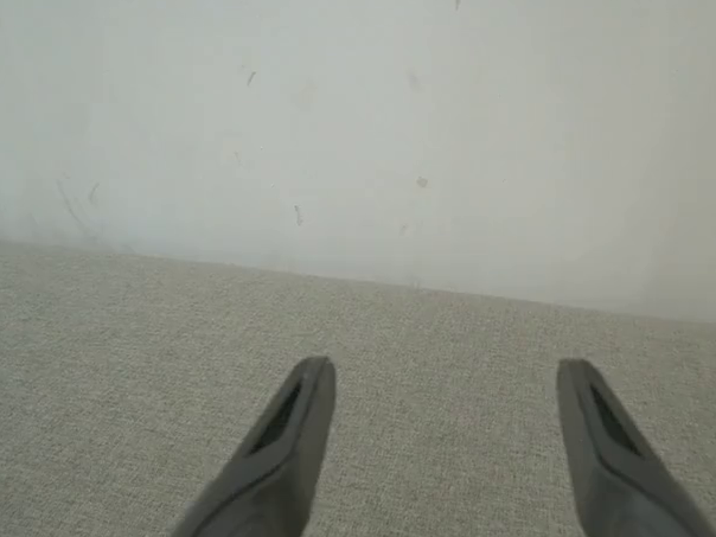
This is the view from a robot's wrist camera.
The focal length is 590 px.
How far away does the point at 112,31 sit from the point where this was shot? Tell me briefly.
About 54.8 cm.
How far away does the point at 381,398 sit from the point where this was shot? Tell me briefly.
About 31.7 cm.
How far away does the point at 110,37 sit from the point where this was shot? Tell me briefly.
About 55.1 cm.
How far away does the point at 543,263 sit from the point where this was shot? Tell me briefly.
About 51.5 cm.
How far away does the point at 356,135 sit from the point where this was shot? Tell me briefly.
About 51.8 cm.
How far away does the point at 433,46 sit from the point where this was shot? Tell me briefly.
About 45.9 cm.
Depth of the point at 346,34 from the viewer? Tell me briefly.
47.8 cm.
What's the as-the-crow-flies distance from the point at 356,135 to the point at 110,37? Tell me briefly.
About 23.0 cm.
